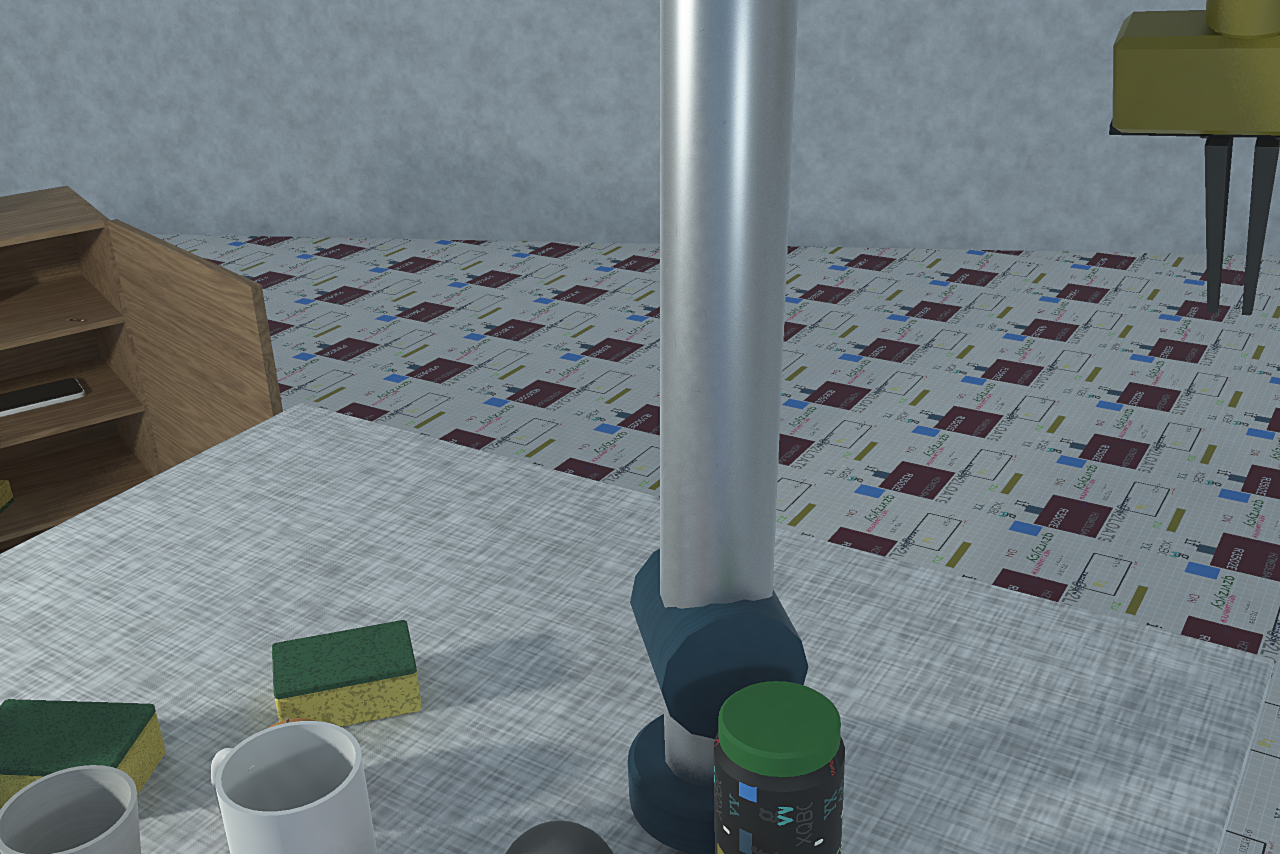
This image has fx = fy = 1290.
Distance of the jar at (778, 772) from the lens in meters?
0.63

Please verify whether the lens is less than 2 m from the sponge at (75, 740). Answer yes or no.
Yes

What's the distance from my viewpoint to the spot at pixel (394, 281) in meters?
3.74

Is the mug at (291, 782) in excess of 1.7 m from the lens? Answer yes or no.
No

